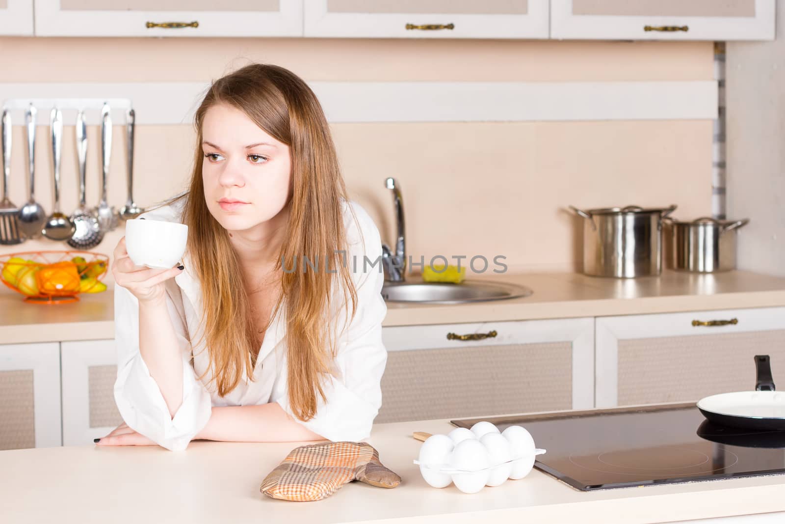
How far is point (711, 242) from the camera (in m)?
2.926
